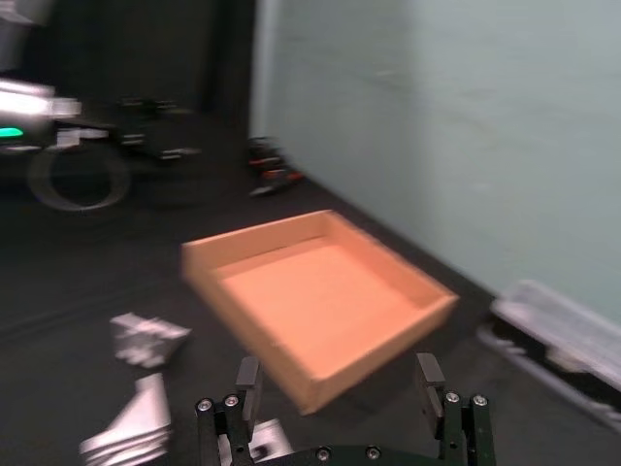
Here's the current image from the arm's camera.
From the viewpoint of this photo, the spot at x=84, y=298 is 13.6 inches away.
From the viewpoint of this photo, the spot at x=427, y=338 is 15.6 inches away.
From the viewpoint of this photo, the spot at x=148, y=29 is 34.4 inches away.
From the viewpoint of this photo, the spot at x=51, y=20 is 29.8 inches away.
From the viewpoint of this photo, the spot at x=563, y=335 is 14.6 inches away.
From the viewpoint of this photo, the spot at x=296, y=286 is 16.7 inches away.
